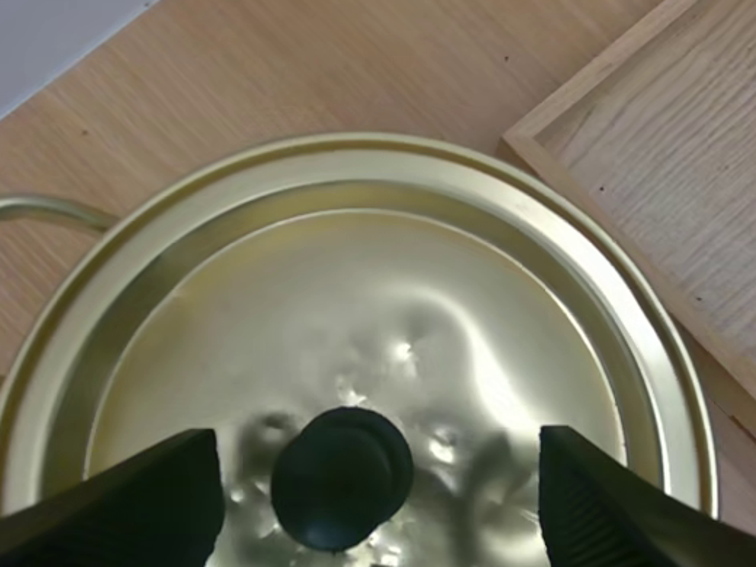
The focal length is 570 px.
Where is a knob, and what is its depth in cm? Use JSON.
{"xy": [343, 479], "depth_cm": 10.6}
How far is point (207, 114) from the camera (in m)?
0.226
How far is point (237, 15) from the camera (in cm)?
23.3
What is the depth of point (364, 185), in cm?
14.6
